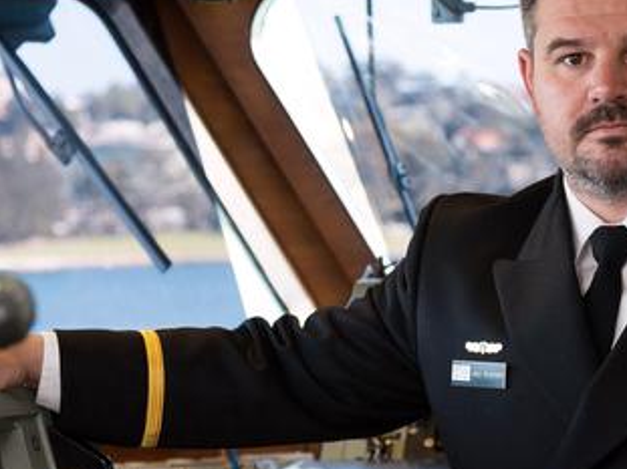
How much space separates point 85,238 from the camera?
5.16m

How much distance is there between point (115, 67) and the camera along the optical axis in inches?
187

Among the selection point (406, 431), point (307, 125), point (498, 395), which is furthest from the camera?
point (307, 125)

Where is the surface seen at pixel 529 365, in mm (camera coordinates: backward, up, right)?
(-2530, -161, 264)

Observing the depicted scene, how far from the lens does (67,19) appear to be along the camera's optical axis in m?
4.60

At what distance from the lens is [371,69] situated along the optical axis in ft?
15.8

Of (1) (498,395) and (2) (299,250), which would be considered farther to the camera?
(2) (299,250)

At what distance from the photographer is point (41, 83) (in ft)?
15.1

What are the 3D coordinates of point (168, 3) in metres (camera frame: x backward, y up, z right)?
(-4.62, 0.51, -0.32)

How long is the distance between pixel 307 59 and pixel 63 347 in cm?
236

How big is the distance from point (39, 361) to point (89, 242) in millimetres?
2691

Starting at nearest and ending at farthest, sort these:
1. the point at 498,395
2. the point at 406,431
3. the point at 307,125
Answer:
the point at 498,395 → the point at 406,431 → the point at 307,125

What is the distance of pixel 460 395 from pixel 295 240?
2.34 meters

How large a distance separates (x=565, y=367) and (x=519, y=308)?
0.36 ft

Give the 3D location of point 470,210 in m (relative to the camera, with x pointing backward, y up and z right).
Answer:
(-2.77, 0.03, 0.21)

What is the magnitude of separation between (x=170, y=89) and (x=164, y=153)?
0.22 meters

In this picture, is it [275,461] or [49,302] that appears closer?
[275,461]

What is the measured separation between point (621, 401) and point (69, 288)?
2972 millimetres

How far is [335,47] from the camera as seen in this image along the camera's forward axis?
189 inches

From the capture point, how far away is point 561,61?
96.3 inches

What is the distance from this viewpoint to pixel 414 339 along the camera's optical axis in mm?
2711

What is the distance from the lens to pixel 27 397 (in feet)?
7.79
